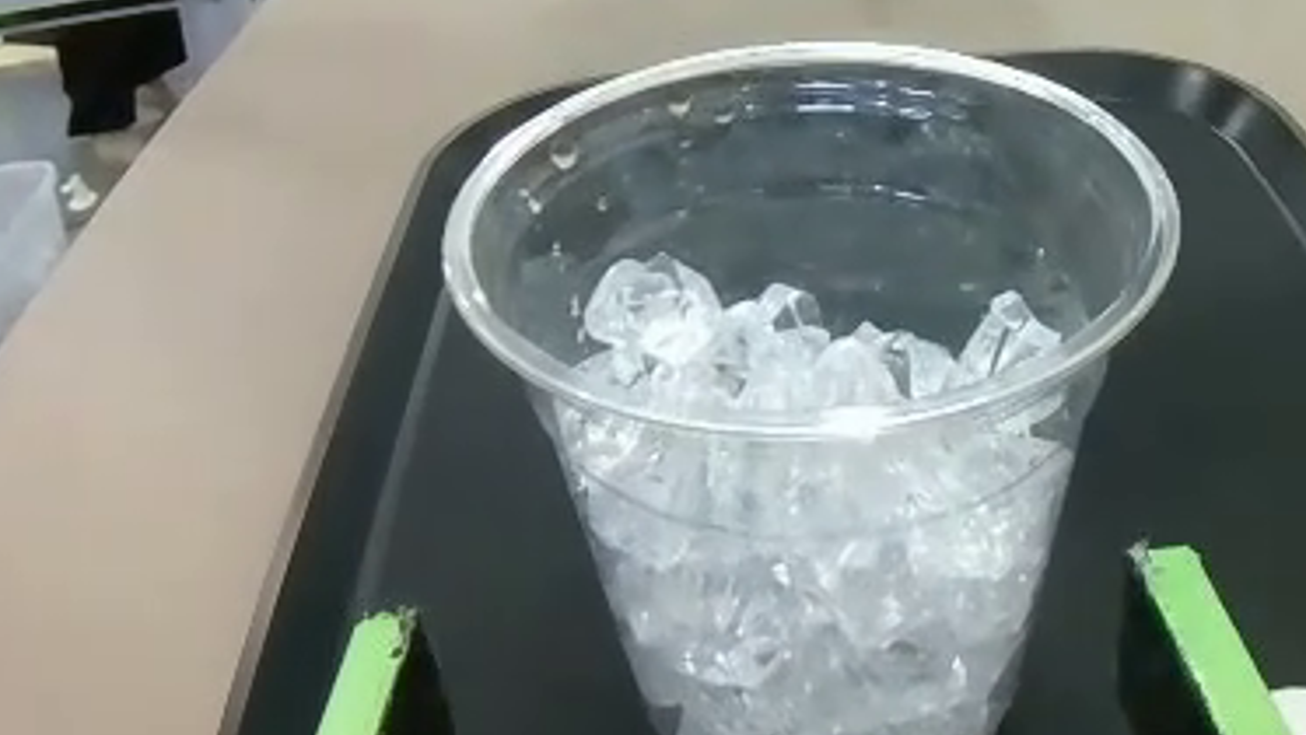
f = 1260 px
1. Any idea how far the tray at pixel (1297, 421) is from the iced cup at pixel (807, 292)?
141mm
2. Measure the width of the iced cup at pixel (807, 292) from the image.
82mm
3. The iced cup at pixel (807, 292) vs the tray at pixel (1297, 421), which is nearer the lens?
The iced cup
